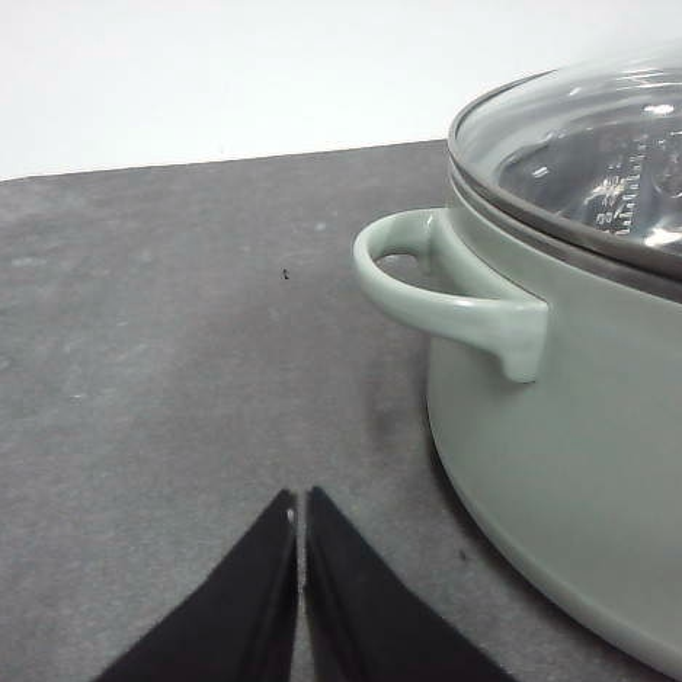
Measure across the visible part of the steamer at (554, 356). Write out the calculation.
Real span ≈ 21.6 cm
Edges: (554, 70), (554, 602)
Apparent span = 602 - 70 = 532 px
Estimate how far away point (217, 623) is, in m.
0.081
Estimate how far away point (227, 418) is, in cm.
34.4
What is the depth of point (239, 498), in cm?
29.5
